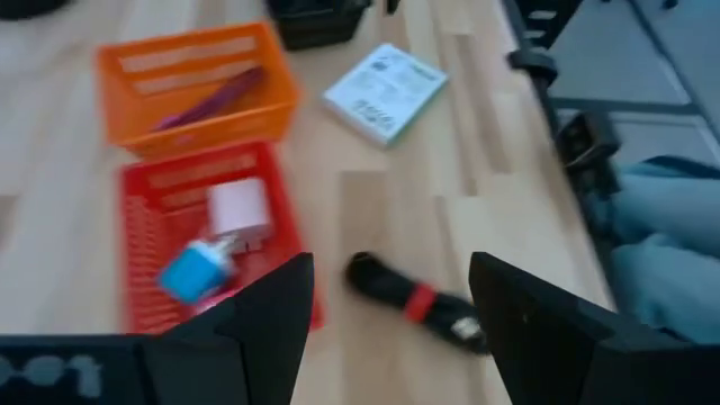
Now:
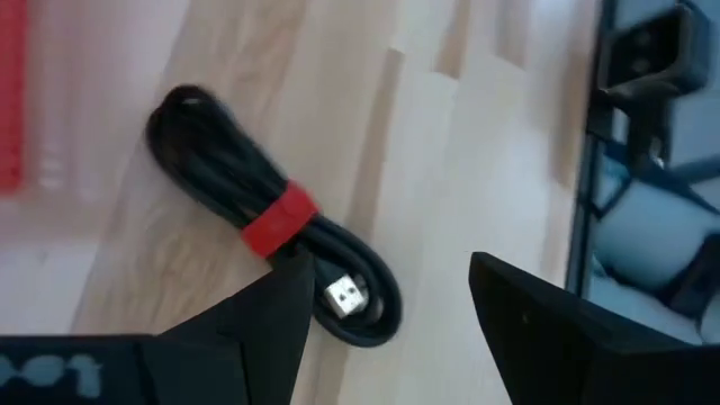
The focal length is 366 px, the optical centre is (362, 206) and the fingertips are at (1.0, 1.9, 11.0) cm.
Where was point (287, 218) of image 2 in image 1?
[423, 296]
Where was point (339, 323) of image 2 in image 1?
[467, 346]
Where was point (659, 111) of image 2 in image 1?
[604, 166]
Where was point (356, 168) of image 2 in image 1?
[443, 261]
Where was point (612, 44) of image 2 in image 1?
[559, 139]
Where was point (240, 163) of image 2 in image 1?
[389, 280]
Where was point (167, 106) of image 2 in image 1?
[351, 264]
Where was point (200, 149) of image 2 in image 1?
[371, 278]
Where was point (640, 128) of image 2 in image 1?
[600, 178]
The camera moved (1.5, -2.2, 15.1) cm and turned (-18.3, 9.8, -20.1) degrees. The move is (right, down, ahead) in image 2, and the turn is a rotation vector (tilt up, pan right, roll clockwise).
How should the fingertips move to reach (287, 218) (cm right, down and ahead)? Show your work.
Match in image 1: (423, 296)
Lens distortion: small
With the camera's turn undone = (423, 296) rotated by (18.3, -9.8, 20.1) degrees = (347, 183)
Shift in x = 347 - 287 = 60 px
Pixels from centre = 347 - 362 = -15 px
Depth = (focal length · move right - pixels from centre · move ahead) / shift = (366 · 1.5 - (-15) · 15.1) / 60 = (549 - (-226.5)) / 60 = 775.5 / 60 = 12.9 cm
Right of the camera = (x - centre x) · depth / focal length = (287 - 362) · 12.9 / 366 = -2.6 cm
Down from the camera = (y - centre y) · depth / focal length = (218 - 206) · 12.9 / 366 = 0.4 cm
Offset = (right, down, depth) - fingertips = (-2.6, 0.4, 12.9) - (1.0, 1.9, 11.0) = (-3.6, -1.5, 1.9) cm
Would the fingertips close on that exact spot? no
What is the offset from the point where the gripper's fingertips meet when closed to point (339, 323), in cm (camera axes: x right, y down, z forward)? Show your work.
Match in image 1: (467, 346)
Lens distortion: small
With the camera's turn undone = (467, 346) rotated by (18.3, -9.8, 20.1) degrees = (368, 237)
Shift in y = 237 - 323 = -86 px
Pixels from centre = 237 - 206 = 31 px
Depth = (focal length · move down - pixels from centre · move ahead) / shift = (366 · (-2.2) - 31 · 15.1) / (-86) = (-805.2 - 468.1) / (-86) = -1273.3 / (-86) = 14.8 cm
Right of the camera = (x - centre x) · depth / focal length = (339 - 362) · 14.8 / 366 = -0.9 cm
Down from the camera = (y - centre y) · depth / focal length = (323 - 206) · 14.8 / 366 = 4.7 cm
Offset = (right, down, depth) - fingertips = (-0.9, 4.7, 14.8) - (1.0, 1.9, 11.0) = (-1.9, 2.8, 3.8) cm
Would the fingertips close on that exact spot? no
